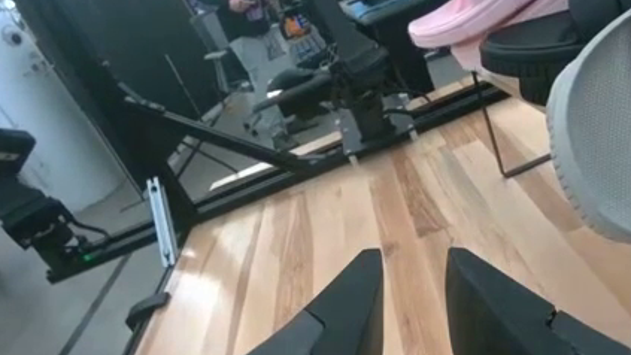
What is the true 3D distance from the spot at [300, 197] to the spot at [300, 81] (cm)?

42.8 cm

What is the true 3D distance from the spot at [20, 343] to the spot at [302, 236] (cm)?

273.3 cm

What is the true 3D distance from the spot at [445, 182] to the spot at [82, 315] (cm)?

265.2 cm

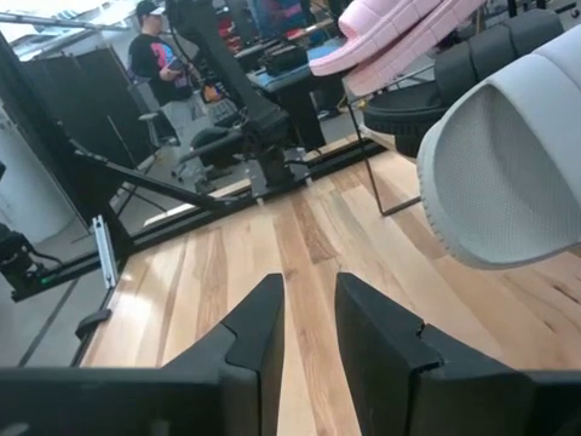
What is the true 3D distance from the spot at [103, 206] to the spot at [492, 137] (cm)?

74.1 cm

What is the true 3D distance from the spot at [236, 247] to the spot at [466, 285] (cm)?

38.2 cm

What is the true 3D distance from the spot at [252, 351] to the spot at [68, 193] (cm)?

80.8 cm

